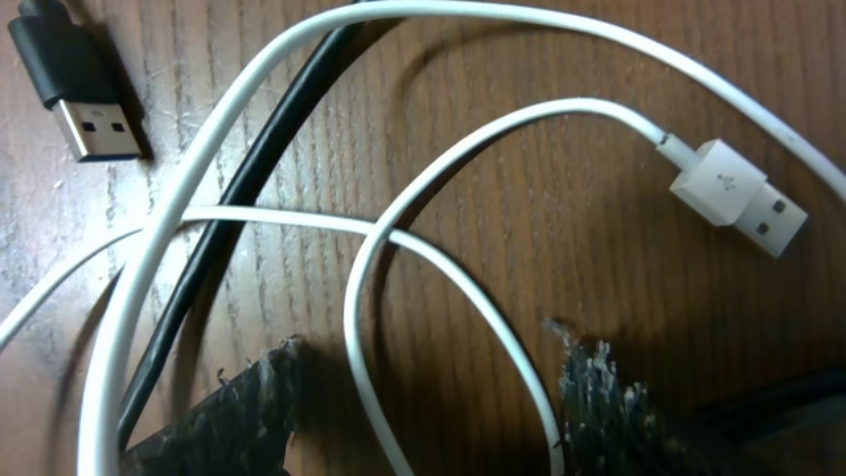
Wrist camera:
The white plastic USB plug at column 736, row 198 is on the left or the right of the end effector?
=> right
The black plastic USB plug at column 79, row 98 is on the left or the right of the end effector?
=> left
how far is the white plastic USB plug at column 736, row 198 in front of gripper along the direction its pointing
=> 0.014 metres
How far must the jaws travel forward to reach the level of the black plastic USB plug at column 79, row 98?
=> 0.020 metres
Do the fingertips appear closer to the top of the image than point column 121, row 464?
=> yes
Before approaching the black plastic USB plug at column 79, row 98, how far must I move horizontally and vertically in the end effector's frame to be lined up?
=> left by 0.071 metres / up by 0.060 metres
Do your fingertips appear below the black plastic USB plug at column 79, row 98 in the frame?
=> yes
